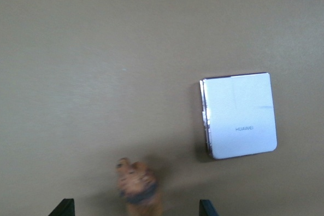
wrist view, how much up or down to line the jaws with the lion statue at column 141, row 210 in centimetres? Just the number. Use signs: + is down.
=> 1.6
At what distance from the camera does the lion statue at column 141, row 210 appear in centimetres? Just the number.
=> 18.8
